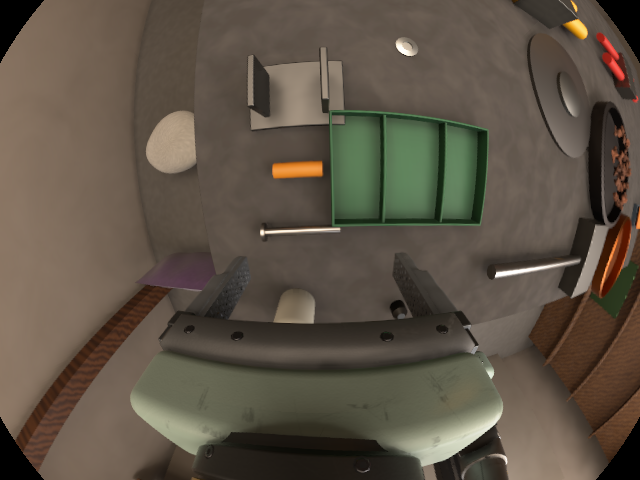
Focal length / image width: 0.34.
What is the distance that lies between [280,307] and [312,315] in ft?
0.153

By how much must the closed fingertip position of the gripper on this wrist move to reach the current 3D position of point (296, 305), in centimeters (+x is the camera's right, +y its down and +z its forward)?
(-3.3, 7.0, 13.0)

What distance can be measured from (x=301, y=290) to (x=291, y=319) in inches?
2.68

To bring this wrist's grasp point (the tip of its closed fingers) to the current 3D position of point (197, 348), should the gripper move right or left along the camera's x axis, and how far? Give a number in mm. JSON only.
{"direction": "left", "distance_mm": 41}

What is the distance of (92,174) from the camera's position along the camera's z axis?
25.95 inches

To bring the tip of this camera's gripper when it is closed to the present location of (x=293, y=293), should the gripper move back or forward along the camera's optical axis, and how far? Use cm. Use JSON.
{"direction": "forward", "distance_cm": 15.6}

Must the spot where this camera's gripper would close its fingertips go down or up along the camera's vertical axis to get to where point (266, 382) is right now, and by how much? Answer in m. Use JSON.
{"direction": "down", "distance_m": 0.018}

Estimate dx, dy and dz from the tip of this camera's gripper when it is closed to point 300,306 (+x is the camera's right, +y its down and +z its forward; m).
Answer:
(-0.027, 0.071, 0.130)

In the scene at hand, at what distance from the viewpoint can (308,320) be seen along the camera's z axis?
279 mm

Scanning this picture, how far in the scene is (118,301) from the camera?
2.782ft

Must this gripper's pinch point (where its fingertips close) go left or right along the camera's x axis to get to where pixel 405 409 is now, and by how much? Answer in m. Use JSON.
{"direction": "right", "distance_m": 0.020}

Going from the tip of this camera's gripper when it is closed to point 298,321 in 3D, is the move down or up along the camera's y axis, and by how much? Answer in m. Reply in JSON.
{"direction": "down", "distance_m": 0.083}

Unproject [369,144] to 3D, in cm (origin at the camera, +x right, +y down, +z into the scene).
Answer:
(6.2, -11.9, 25.4)

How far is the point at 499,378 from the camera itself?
4.170 feet

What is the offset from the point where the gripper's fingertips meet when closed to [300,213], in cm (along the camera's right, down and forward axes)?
(-2.6, -5.5, 13.0)

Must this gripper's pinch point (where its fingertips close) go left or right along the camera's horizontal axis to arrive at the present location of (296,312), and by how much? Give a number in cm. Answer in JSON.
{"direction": "left", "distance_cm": 3.1}

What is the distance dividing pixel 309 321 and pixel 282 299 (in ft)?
0.193

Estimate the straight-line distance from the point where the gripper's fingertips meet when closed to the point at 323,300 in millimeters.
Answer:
196

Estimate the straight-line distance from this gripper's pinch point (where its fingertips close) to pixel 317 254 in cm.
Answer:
15.1

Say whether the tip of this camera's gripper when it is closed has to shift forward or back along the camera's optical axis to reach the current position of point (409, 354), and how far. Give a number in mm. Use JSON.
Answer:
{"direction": "back", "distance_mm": 106}
